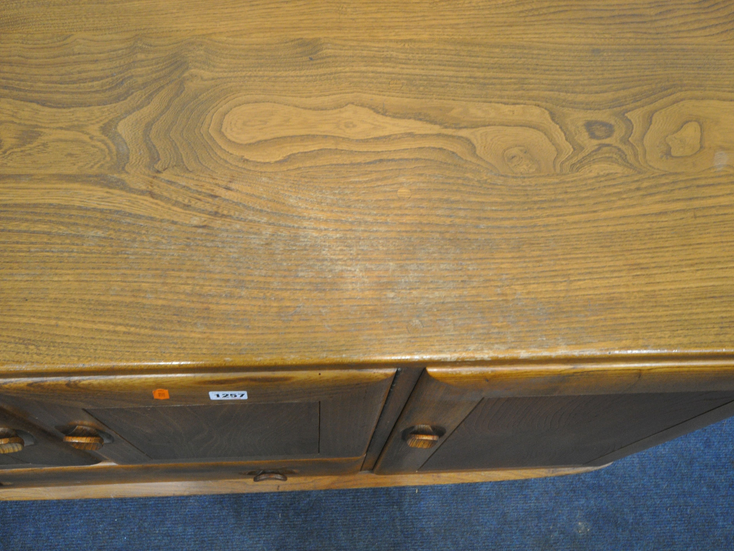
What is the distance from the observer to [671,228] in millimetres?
438

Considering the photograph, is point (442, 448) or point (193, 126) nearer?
point (193, 126)

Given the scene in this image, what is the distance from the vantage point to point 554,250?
425mm

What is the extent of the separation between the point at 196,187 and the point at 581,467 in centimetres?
84

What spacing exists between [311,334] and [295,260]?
0.22 ft

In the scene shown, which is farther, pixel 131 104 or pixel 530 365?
pixel 131 104

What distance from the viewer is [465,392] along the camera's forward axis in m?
0.43

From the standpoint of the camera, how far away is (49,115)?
475mm

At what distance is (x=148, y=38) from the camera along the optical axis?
51 centimetres

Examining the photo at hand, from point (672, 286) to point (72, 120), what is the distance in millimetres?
551

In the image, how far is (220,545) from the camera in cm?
88

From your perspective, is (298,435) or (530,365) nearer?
(530,365)

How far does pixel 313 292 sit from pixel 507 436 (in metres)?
0.35

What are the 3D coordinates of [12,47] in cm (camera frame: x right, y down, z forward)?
(-35, -23, 51)

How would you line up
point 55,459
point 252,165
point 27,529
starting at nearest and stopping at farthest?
point 252,165, point 55,459, point 27,529

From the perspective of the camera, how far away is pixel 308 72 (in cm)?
51

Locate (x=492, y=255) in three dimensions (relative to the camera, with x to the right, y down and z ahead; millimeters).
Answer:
(105, -17, 423)

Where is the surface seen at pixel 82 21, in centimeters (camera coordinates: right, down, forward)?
(-29, -26, 52)

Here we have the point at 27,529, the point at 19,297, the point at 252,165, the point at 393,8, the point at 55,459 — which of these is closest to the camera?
the point at 19,297

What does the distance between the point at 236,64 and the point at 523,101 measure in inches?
11.4

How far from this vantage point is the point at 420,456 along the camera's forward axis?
0.72 m

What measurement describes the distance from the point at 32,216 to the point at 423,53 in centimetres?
40

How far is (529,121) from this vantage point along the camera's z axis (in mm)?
493
